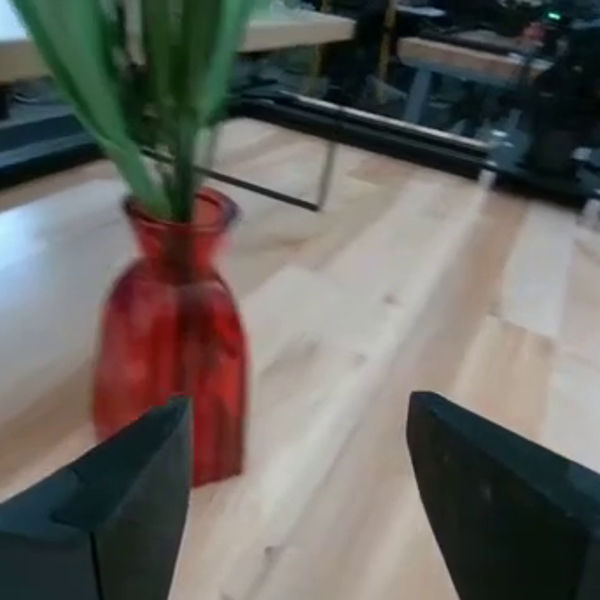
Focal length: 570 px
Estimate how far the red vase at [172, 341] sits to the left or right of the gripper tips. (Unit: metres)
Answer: Roughly 0.038 m to the left.
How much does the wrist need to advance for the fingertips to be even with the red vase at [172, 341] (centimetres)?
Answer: 7.9 cm.
